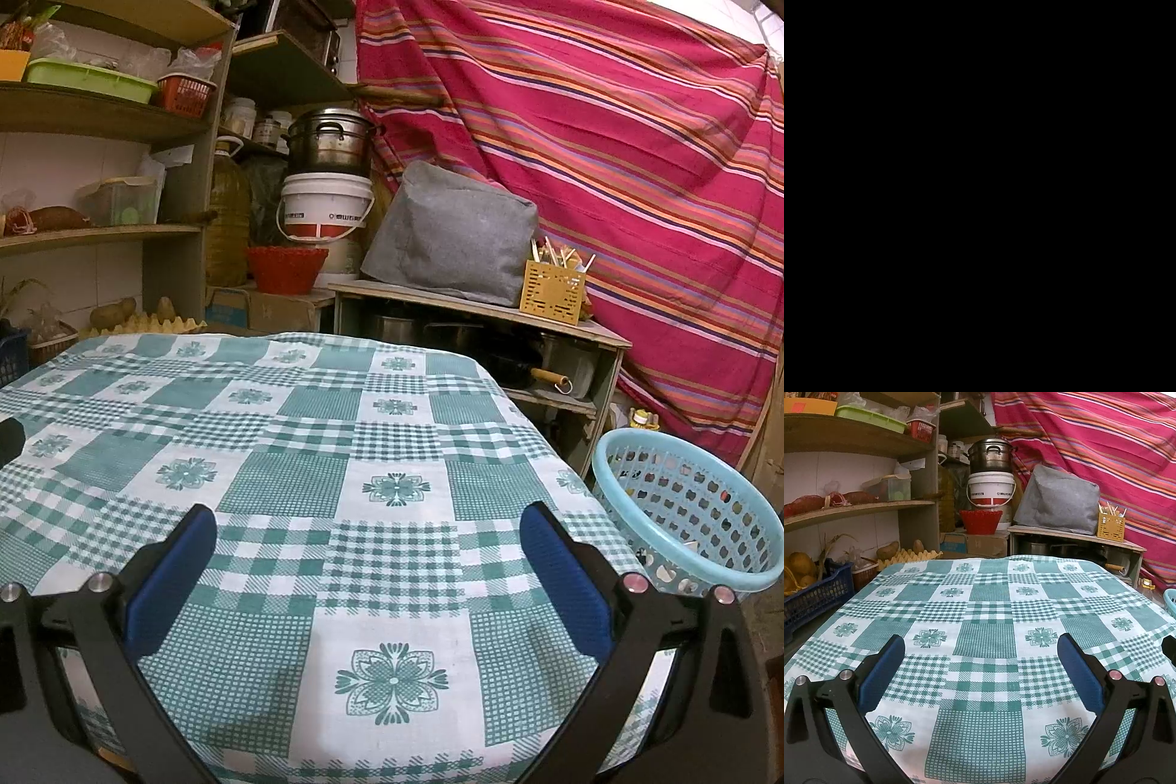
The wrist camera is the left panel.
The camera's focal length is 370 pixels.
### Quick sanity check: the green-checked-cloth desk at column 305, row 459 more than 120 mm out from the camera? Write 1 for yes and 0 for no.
1

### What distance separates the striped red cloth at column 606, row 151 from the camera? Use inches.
Approximately 36.0 in.

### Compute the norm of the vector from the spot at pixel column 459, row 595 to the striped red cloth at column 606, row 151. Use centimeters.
Approximately 138.3 cm.

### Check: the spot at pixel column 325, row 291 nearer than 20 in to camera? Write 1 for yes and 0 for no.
0

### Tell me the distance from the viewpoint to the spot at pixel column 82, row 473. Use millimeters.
Approximately 216 mm.

